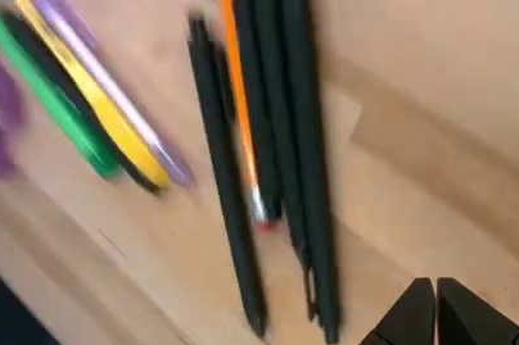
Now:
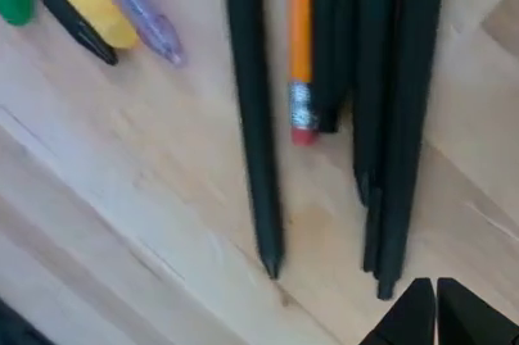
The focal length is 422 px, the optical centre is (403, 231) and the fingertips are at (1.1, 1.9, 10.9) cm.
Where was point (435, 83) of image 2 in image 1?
[332, 178]
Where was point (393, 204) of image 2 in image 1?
[323, 267]
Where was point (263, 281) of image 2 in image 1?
[259, 344]
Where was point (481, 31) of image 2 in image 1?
[353, 144]
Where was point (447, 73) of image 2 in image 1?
[340, 173]
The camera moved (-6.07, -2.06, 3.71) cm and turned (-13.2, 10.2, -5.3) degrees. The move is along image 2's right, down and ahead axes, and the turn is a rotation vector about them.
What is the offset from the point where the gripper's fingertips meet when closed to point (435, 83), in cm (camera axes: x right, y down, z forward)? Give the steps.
In image 1: (332, 178)
Lens distortion: small
With the camera's turn undone = (332, 178) rotated by (13.2, -10.2, 5.3) degrees = (255, 58)
Parallax in x = 255 - 435 = -180 px
Pixels from centre = 255 - 403 = -148 px
Depth = (focal length × move right - pixels from centre × move ahead) / parallax = (422 × (-6.07) - (-148) × 3.71) / (-180) = (-2561.54 - (-549.08)) / (-180) = -2012.46 / (-180) = 11.2 cm
Right of the camera = (x - centre x) × depth / focal length = (435 - 403) × 11.2 / 422 = 0.8 cm
Down from the camera = (y - centre y) × depth / focal length = (83 - 231) × 11.2 / 422 = -3.9 cm
Offset = (right, down, depth) - fingertips = (0.8, -3.9, 11.2) - (1.1, 1.9, 10.9) = (-0.3, -5.8, 0.3) cm
Between the fingers? no
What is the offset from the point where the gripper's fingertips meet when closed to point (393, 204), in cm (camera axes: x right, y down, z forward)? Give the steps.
In image 1: (323, 267)
Lens distortion: small
With the camera's turn undone = (323, 267) rotated by (13.2, -10.2, 5.3) degrees = (242, 157)
Parallax in x = 242 - 393 = -151 px
Pixels from centre = 242 - 403 = -161 px
Depth = (focal length × move right - pixels from centre × move ahead) / parallax = (422 × (-6.07) - (-161) × 3.71) / (-151) = (-2561.54 - (-597.31)) / (-151) = -1964.23 / (-151) = 13.0 cm
Right of the camera = (x - centre x) × depth / focal length = (393 - 403) × 13.0 / 422 = -0.3 cm
Down from the camera = (y - centre y) × depth / focal length = (204 - 231) × 13.0 / 422 = -0.8 cm
Offset = (right, down, depth) - fingertips = (-0.3, -0.8, 13.0) - (1.1, 1.9, 10.9) = (-1.4, -2.7, 2.1) cm
Between the fingers? no
